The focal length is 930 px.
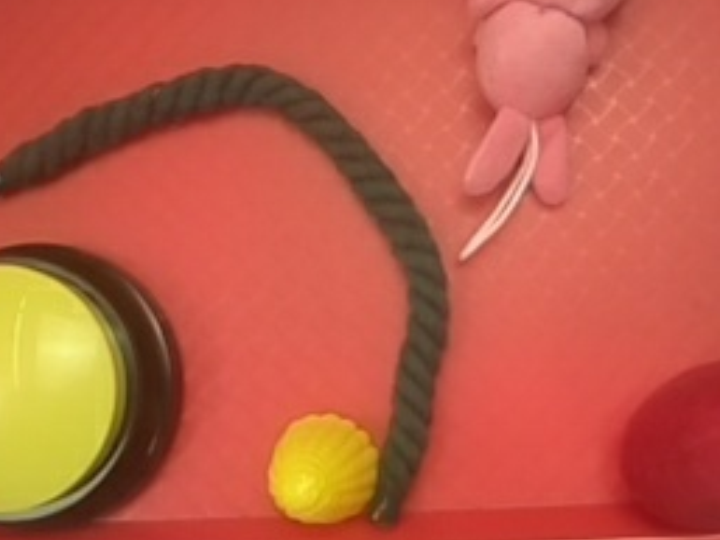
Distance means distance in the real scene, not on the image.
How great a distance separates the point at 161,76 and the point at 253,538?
14.3cm

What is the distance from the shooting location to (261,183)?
29.0 cm

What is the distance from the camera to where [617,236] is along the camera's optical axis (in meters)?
0.28

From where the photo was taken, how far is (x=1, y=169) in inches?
11.58

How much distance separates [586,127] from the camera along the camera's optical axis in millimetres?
279

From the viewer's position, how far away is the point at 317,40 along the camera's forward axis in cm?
29.2

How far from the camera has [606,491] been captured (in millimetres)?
267

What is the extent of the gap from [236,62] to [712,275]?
16.0 cm

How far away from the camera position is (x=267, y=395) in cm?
28.3

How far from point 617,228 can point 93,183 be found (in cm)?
16.1

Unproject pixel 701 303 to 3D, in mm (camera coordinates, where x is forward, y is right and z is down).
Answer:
(269, 102, 10)

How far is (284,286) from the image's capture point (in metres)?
0.28

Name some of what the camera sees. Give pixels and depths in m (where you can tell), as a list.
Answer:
- small yellow corn toy (323, 465): 0.256 m
- red plush strawberry (718, 443): 0.226 m
- dark green rope (382, 216)
- yellow button (9, 384): 0.260 m

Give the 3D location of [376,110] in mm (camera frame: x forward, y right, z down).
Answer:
(287, 5, -49)

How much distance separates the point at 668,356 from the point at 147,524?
0.17 metres
